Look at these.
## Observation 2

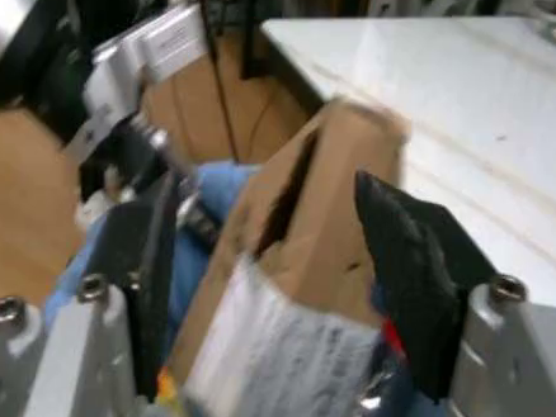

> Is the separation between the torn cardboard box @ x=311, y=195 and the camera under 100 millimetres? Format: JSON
{"estimate": false}
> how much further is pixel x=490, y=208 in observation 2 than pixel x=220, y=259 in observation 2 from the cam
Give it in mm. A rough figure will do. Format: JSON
{"estimate_mm": 185}
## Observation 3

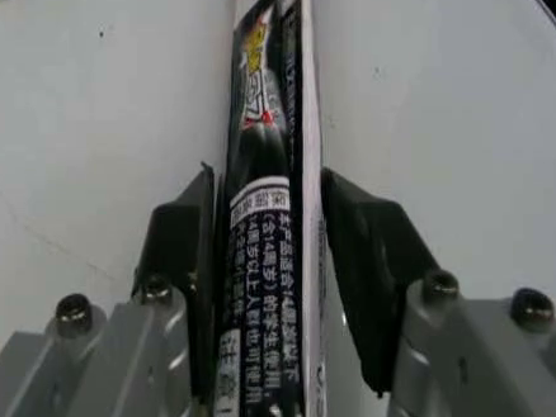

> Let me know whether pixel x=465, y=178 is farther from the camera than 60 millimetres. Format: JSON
{"estimate": true}
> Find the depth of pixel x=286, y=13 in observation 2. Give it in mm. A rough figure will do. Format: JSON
{"estimate_mm": 2430}
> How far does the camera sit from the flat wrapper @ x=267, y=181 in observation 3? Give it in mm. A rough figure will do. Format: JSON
{"estimate_mm": 124}
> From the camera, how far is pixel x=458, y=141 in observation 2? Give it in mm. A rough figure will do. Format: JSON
{"estimate_mm": 524}
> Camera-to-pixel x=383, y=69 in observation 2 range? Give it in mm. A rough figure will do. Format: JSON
{"estimate_mm": 653}
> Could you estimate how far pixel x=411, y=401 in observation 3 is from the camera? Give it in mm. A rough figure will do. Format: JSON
{"estimate_mm": 97}
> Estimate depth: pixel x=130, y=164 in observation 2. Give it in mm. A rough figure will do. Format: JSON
{"estimate_mm": 239}
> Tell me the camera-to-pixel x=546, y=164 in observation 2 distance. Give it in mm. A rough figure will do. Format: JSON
{"estimate_mm": 517}
